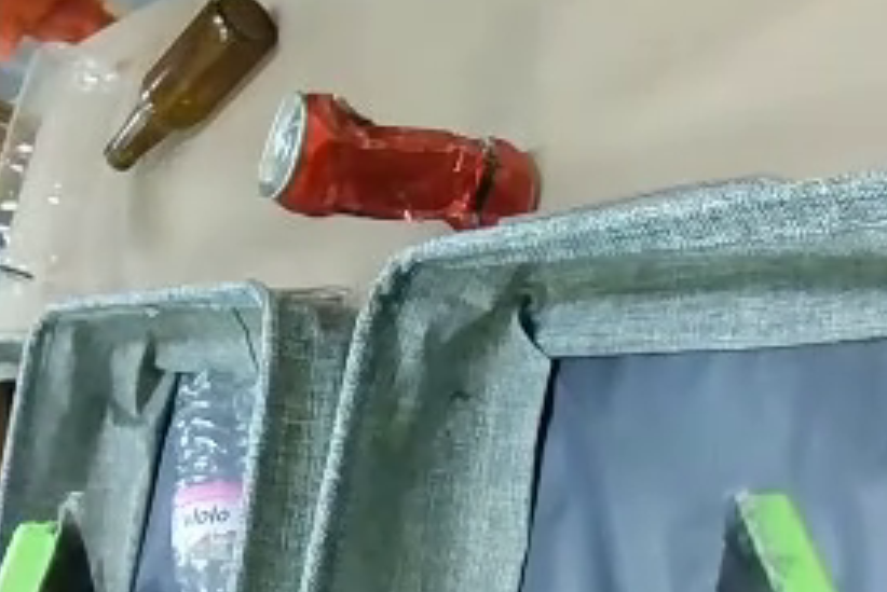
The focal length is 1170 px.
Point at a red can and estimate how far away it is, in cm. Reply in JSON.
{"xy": [331, 163], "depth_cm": 50.7}
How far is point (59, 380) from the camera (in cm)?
75.1
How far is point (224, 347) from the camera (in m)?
0.690
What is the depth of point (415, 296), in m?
0.493
